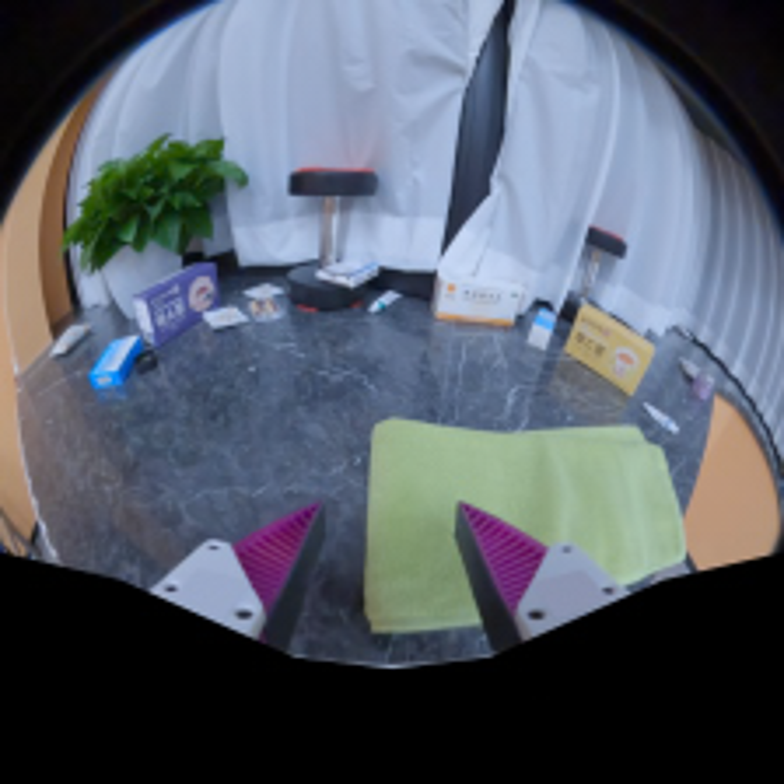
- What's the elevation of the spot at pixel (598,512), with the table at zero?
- It's 0.022 metres up.
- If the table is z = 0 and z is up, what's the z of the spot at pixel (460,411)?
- Its height is 0.000 metres.
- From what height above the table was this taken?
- The camera is at 0.236 metres.
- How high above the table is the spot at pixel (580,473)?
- Its height is 0.026 metres.
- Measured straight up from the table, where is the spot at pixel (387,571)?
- Its height is 0.025 metres.
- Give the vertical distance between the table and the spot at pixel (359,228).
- Its height is 0.138 metres.
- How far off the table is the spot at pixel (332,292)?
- It's 0.042 metres up.
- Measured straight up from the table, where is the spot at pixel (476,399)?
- It's 0.000 metres up.
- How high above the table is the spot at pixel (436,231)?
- It's 0.156 metres up.
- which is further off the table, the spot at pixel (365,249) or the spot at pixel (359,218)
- It's the spot at pixel (359,218).
